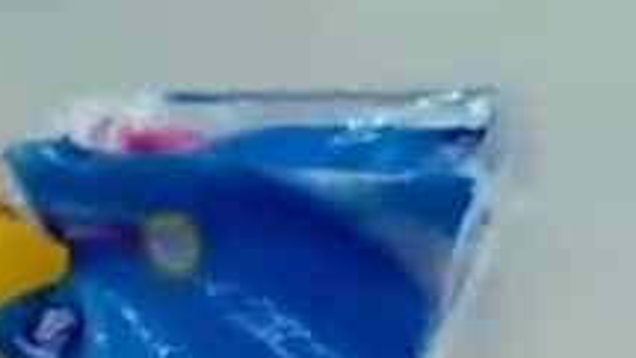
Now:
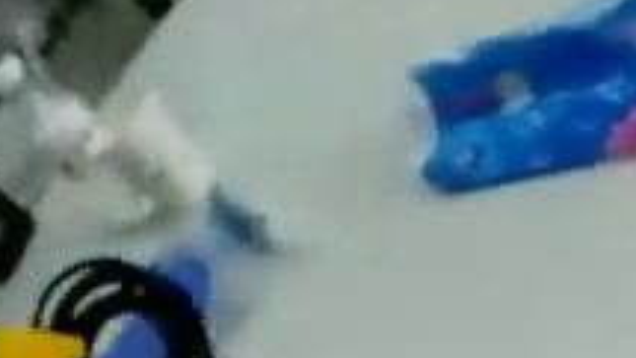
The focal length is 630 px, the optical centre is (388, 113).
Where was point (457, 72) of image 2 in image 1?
[95, 173]
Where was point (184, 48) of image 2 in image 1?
out of view
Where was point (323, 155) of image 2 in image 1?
out of view
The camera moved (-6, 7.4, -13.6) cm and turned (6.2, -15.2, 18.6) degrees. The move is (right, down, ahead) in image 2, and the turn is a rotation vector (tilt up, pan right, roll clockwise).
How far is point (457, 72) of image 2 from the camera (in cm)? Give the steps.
In image 1: (95, 173)
Lens distortion: too large to triangulate
Estimated depth: about 31.2 cm
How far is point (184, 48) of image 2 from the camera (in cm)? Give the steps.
In image 1: out of view, so can't triangulate
Estimated depth: about 80.1 cm
